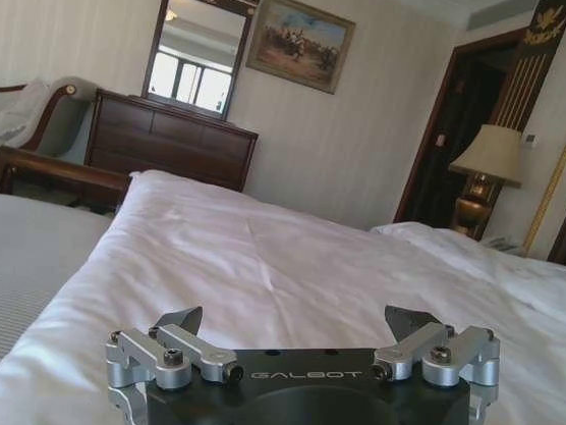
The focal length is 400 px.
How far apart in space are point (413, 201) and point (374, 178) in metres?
0.423

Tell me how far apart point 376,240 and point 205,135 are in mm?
1793

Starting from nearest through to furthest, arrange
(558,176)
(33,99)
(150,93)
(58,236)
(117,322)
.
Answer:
(117,322) → (58,236) → (558,176) → (33,99) → (150,93)

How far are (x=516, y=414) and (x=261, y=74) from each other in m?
3.205

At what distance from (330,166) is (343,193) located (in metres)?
0.282

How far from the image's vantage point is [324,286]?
2.544 ft

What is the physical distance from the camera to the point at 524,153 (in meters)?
2.583

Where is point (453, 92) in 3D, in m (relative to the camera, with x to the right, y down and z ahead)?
(1.506, -1.060, 3.596)

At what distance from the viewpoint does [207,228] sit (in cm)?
92.7

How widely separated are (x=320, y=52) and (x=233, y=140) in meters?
1.150

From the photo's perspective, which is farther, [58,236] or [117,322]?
[58,236]

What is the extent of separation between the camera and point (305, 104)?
11.484 ft

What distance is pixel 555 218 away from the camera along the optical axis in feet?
7.406

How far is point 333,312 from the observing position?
66.8 centimetres

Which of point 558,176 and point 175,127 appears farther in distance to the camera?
point 175,127

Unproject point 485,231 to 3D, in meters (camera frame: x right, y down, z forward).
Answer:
(1.361, 0.132, 2.723)

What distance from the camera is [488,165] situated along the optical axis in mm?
2392

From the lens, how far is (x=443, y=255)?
1.509m

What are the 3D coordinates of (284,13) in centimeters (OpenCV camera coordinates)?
(1.1, -161.1, 328.6)

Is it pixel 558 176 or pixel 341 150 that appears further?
pixel 341 150

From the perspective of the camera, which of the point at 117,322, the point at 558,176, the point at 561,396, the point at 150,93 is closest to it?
the point at 117,322

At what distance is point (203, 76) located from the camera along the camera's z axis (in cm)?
324.4

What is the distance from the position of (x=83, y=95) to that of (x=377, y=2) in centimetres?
247.3
